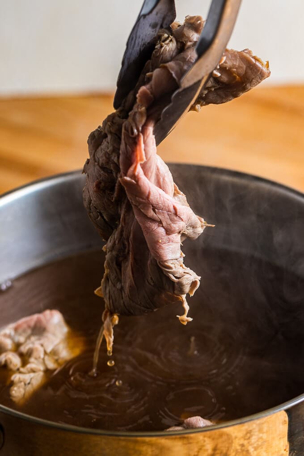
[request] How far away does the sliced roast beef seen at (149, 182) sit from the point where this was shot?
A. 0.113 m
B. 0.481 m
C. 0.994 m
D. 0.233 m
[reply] B
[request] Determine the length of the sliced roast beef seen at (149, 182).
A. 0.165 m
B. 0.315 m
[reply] A
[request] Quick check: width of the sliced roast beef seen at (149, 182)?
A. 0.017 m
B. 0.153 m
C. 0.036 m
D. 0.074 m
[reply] D
